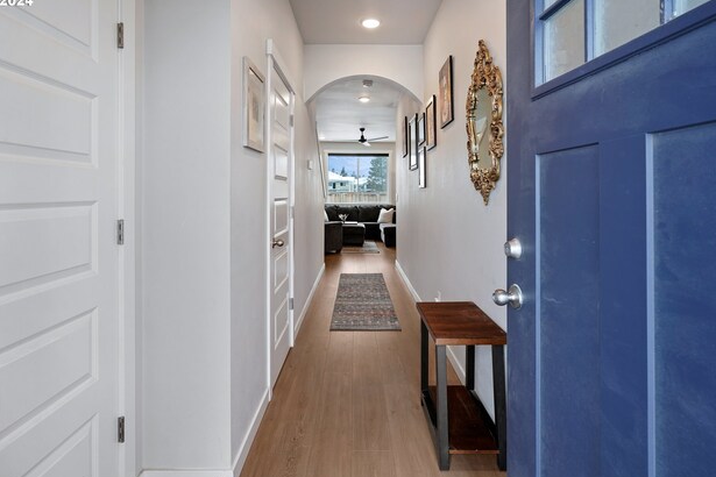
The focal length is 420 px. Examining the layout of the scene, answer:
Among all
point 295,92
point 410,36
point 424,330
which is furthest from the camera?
point 410,36

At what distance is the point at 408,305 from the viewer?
14.8ft

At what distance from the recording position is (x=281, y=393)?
2.43 metres

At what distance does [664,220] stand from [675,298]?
11 centimetres

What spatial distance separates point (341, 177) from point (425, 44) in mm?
8056

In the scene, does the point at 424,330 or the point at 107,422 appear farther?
the point at 424,330

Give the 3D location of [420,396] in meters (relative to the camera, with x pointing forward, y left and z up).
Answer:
(2.36, -0.35, -0.89)

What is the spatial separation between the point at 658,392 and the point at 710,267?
0.20 metres

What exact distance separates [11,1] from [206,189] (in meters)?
0.76

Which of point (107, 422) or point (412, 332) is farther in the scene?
point (412, 332)

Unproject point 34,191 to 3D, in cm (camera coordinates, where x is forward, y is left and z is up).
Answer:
(101, 79, 11)

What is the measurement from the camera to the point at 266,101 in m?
2.20

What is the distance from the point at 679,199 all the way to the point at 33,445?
1.44 m

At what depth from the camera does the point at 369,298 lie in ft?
15.8

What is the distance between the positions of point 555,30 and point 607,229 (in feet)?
1.50

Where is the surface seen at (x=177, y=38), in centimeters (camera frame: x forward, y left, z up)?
(155, 67, 75)

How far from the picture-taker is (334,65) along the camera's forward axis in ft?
13.2

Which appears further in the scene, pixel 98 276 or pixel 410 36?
pixel 410 36

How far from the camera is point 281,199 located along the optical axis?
2.75m

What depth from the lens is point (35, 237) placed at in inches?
40.5

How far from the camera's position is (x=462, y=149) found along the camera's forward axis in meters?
2.56

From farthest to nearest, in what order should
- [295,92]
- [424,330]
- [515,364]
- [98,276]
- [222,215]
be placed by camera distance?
1. [295,92]
2. [424,330]
3. [222,215]
4. [98,276]
5. [515,364]

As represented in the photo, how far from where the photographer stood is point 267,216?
2.28 metres
